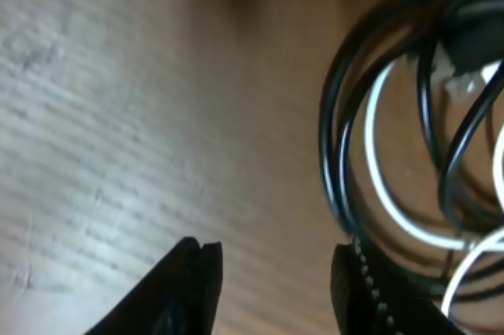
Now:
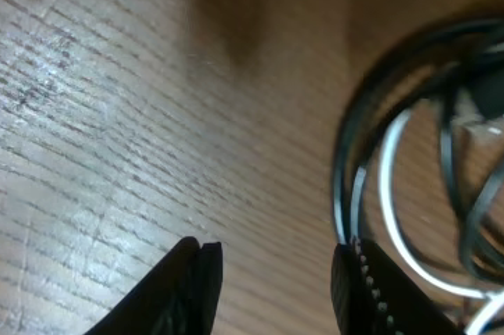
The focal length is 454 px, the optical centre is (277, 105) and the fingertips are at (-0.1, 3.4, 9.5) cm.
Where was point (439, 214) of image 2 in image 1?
[421, 169]
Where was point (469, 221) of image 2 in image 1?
[448, 175]
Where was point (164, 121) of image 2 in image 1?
[162, 83]
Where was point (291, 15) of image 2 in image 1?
out of view
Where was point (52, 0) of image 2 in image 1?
out of view
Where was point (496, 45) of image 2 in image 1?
[469, 3]
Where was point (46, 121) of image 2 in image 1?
[49, 84]
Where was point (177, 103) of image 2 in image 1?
[174, 66]
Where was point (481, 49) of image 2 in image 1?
[455, 8]
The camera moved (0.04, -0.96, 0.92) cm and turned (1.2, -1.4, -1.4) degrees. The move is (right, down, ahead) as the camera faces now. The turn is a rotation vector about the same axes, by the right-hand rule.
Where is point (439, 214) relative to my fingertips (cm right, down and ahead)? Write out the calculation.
In image 1: (421, 169)
Lens distortion: small
Corrected for the turn = (421, 169) rotated by (-1.2, 1.4, 1.4) degrees = (432, 183)
Disparity in y = 183 - 214 = -31 px
Pixels from centre = 183 - 105 = 78 px
Depth = (focal length × move down - pixels from centre × move ahead) / disparity = (454 × (-0.96) - 78 × 0.92) / (-31) = (-435.84 - 71.76) / (-31) = -507.6 / (-31) = 16.4 cm
Right of the camera = (x - centre x) × depth / focal length = (439 - 277) × 16.4 / 454 = 5.9 cm
Down from the camera = (y - centre y) × depth / focal length = (214 - 105) × 16.4 / 454 = 3.9 cm
Offset = (right, down, depth) - fingertips = (5.9, 3.9, 16.4) - (-0.1, 3.4, 9.5) = (6.0, 0.5, 6.9) cm
If I closed now, would that point be between the fingertips? no
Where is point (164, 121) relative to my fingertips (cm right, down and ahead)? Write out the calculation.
In image 1: (162, 83)
Lens distortion: small
Corrected for the turn = (162, 83) rotated by (-1.2, 1.4, 1.4) degrees = (174, 90)
Disparity in y = 90 - 121 = -31 px
Pixels from centre = 90 - 105 = -15 px
Depth = (focal length × move down - pixels from centre × move ahead) / disparity = (454 × (-0.96) - (-15) × 0.92) / (-31) = (-435.84 - (-13.8)) / (-31) = -422.04 / (-31) = 13.6 cm
Right of the camera = (x - centre x) × depth / focal length = (164 - 277) × 13.6 / 454 = -3.4 cm
Down from the camera = (y - centre y) × depth / focal length = (121 - 105) × 13.6 / 454 = 0.5 cm
Offset = (right, down, depth) - fingertips = (-3.4, 0.5, 13.6) - (-0.1, 3.4, 9.5) = (-3.3, -2.9, 4.1) cm
If I closed now, would that point be between the fingertips? no
